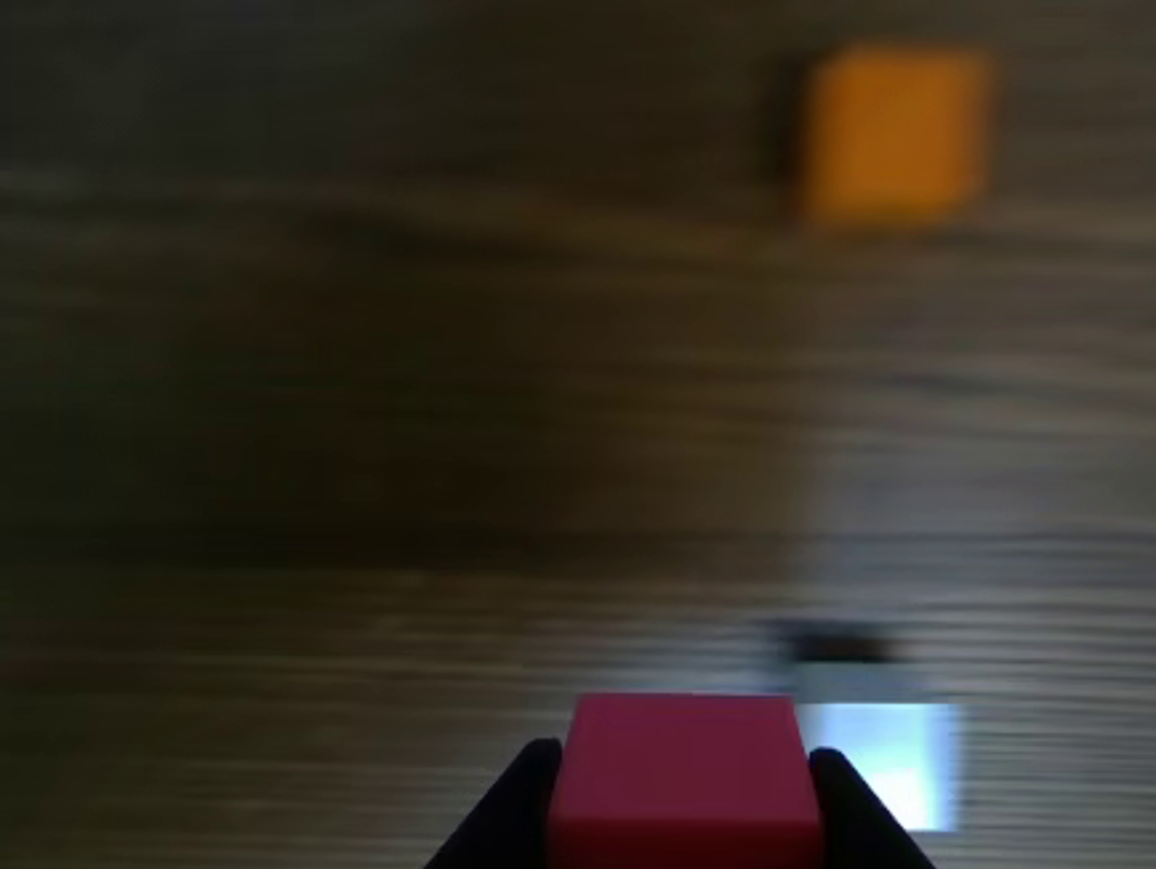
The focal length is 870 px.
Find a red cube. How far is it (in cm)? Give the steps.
Position in the image: (683, 803)
Edge pixels: (550, 826), (819, 826)
Span in pixels = 819 - 550 = 269 px
Actual span ≈ 2.5 cm
Depth = focal length × actual span / span in pixels = 870 × 2.5 / 269 = 8.1 cm
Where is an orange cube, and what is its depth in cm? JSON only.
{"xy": [901, 97], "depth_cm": 15.6}
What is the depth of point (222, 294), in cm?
18.0
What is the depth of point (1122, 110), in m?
0.182
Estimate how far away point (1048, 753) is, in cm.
19.1
